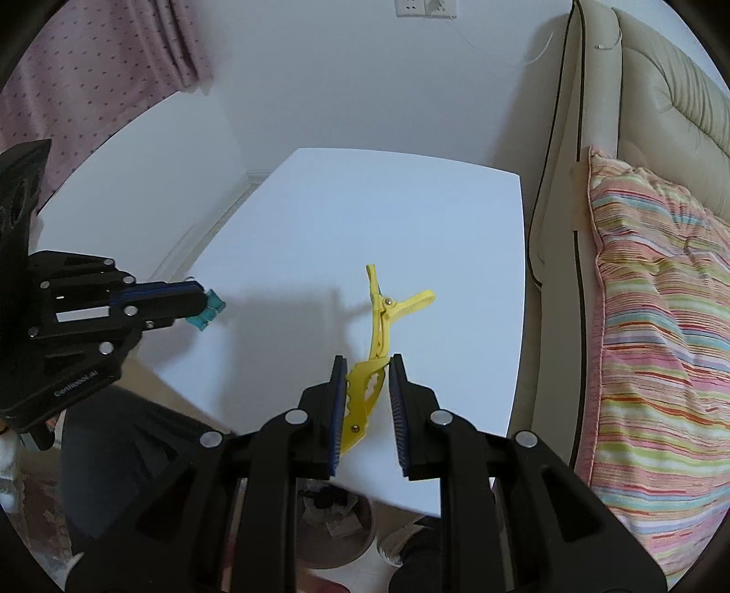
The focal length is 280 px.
- What's farther from the viewpoint: the spot at <179, 163> or the spot at <279, 180>?
- the spot at <179, 163>
- Camera distance of the spot at <171, 387>?
- 0.203 m
- What's the distance from my viewpoint to the spot at <416, 369>?
- 0.194 m
- How much extra depth does the spot at <303, 361> have over the spot at <381, 323>?
- 0.080 m
- i need the depth for the spot at <407, 189>
- 0.313 m
